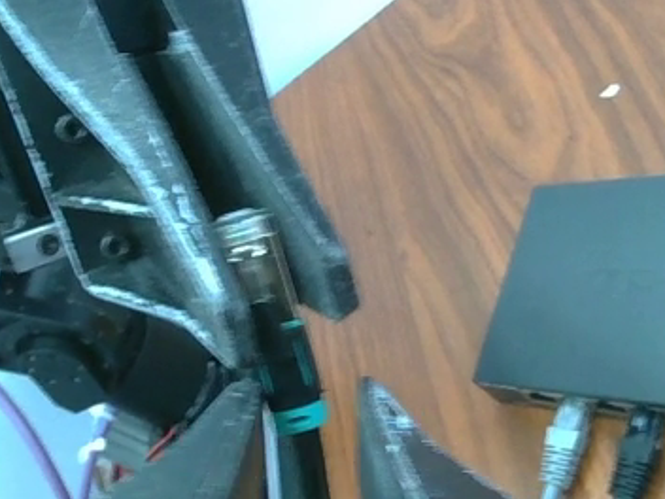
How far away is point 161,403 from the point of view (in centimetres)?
43.0

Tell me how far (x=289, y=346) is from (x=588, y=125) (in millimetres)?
296

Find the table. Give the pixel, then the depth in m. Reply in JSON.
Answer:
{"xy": [584, 50], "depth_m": 0.417}

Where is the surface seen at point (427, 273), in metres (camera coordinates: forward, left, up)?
(0.402, -0.051, -0.013)

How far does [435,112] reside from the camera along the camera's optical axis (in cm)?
47.4

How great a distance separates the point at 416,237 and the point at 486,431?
0.133 metres

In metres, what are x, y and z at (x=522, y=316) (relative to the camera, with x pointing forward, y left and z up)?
(0.317, -0.081, -0.029)

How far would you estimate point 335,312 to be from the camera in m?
0.129

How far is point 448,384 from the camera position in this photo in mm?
354

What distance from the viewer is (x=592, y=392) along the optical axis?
27.8 centimetres

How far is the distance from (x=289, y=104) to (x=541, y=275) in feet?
1.086

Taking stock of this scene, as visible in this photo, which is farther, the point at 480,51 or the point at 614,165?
the point at 480,51

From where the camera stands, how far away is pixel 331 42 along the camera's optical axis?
0.634 meters

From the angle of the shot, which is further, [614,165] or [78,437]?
[78,437]

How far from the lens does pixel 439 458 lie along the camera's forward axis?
0.345 feet

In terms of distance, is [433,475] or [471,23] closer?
[433,475]

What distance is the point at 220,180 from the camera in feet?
0.515

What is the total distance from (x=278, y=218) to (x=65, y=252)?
0.277 feet
